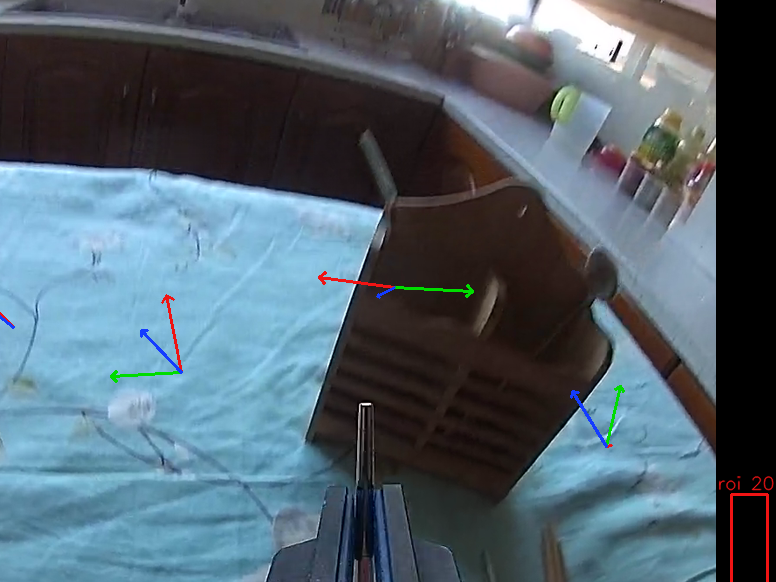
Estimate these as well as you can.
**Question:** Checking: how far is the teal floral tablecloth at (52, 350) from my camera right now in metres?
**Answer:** 0.318 metres, roughly.

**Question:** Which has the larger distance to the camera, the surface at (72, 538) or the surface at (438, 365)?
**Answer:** The surface at (438, 365) is further.

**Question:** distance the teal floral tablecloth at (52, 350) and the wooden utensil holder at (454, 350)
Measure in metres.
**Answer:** ~0.258 metres

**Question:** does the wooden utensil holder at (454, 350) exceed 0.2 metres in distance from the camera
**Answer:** yes

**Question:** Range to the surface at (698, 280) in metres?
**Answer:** Somewhere near 0.796 metres.

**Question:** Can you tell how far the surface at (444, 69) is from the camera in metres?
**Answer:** Looks like 1.619 metres.

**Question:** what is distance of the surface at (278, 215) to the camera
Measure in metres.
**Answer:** I'd estimate 0.558 metres.

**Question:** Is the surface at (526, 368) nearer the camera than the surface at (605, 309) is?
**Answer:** yes

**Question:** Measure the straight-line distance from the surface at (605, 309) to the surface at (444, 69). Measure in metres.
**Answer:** It's about 1.206 metres.

